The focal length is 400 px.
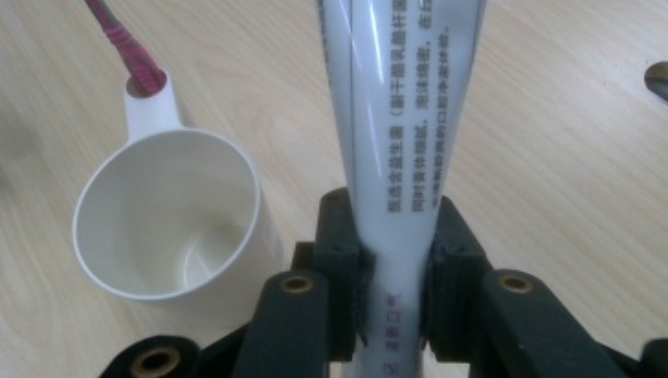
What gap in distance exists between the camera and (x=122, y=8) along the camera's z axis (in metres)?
0.36

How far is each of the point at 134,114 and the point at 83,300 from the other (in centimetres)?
13.6

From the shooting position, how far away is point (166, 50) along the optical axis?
1.102ft

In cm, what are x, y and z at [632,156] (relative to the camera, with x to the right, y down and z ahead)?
(21.1, -2.3, 27.5)

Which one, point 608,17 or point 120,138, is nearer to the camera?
point 120,138

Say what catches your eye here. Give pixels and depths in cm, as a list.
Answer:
- white cup (171, 215): 22.3 cm
- white toothpaste tube (400, 138): 6.9 cm
- pink toothbrush (116, 33): 16.5 cm

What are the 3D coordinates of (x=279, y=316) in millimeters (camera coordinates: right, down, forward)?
(-8, 20, 62)

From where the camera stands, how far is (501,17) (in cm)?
34.1

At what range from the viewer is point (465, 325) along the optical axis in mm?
77

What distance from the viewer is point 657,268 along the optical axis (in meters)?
0.24

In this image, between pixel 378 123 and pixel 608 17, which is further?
pixel 608 17

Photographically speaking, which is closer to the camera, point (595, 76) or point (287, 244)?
point (287, 244)

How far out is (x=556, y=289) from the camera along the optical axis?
0.24 metres

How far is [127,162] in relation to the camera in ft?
0.59

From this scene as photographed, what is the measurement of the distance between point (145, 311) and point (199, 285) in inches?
4.62

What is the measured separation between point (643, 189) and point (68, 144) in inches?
16.09

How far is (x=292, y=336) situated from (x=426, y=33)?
50mm

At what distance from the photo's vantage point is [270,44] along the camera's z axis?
1.097 ft
